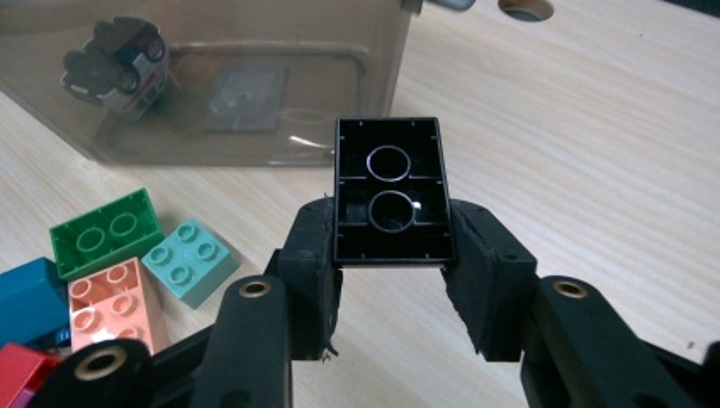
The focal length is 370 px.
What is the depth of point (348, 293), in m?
0.19
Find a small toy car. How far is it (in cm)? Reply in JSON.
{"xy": [118, 70], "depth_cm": 15.9}
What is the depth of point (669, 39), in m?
0.31
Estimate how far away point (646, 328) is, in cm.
18.2
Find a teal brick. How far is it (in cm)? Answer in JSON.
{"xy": [191, 262], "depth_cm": 18.1}
